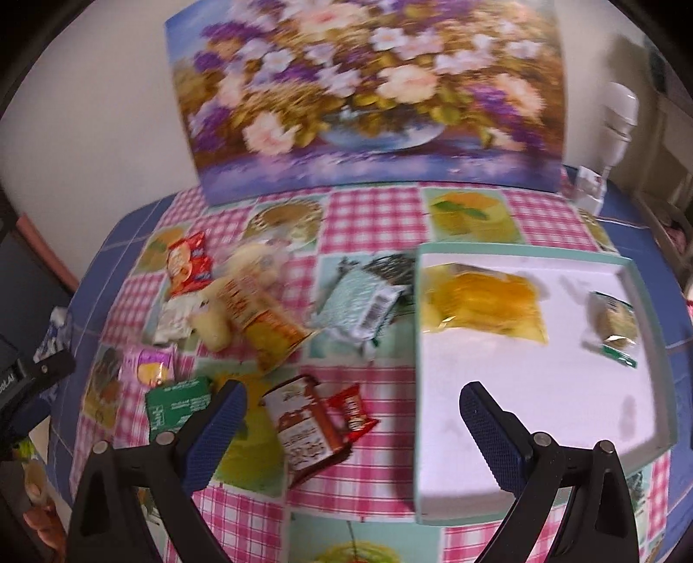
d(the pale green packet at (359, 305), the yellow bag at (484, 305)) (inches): 4
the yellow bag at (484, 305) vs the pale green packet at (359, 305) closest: yellow bag
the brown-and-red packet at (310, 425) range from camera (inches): 7
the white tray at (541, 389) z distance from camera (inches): 7
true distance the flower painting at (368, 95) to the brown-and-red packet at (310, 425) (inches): 15
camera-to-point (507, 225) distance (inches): 11
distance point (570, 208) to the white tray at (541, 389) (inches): 12
